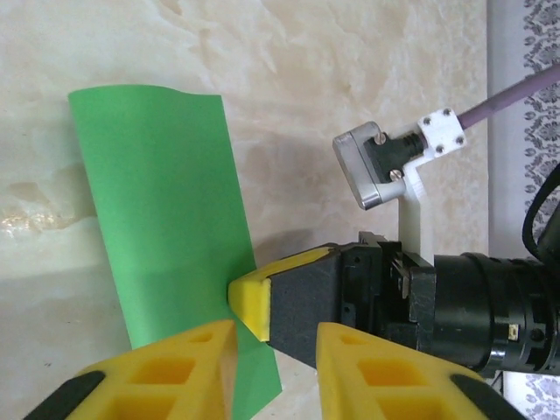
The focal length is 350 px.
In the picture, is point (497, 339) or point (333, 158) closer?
point (497, 339)

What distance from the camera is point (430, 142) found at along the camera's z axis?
152 millimetres

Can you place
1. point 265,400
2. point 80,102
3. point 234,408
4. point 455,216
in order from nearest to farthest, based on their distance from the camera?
point 80,102
point 234,408
point 265,400
point 455,216

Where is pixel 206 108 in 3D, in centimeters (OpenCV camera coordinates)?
(-3.6, -5.6, 18.2)

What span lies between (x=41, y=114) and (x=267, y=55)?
0.450 feet

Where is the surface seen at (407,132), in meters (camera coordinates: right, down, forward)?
(0.061, -0.037, 0.158)

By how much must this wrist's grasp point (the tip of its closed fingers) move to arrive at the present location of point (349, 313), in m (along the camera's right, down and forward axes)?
(0.037, 0.016, 0.077)

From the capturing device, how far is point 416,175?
161 mm

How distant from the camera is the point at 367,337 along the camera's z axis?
0.266 feet

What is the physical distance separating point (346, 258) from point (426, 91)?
30.1 centimetres

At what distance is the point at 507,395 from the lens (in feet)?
1.98

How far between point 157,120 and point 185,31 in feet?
0.20

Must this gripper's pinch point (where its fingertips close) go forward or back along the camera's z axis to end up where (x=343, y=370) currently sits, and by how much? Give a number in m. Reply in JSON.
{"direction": "back", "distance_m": 0.028}

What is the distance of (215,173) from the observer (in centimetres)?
18.9

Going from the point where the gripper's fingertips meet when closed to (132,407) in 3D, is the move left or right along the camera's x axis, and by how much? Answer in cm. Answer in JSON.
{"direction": "left", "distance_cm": 2.6}

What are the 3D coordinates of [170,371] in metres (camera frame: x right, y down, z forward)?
(-0.022, 0.034, 0.073)

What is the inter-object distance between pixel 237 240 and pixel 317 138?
0.10m

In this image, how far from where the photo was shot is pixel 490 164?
0.59m

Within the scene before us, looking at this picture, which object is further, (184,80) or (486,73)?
(486,73)

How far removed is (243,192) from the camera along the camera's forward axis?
0.21 m

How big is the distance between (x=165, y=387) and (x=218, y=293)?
0.438ft

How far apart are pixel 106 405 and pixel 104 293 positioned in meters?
0.11

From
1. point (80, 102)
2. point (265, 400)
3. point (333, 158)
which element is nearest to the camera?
point (80, 102)

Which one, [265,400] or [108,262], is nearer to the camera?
[108,262]

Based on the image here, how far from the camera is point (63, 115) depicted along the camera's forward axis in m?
0.14

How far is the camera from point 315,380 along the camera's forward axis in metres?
0.26

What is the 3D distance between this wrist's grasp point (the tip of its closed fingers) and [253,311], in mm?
87
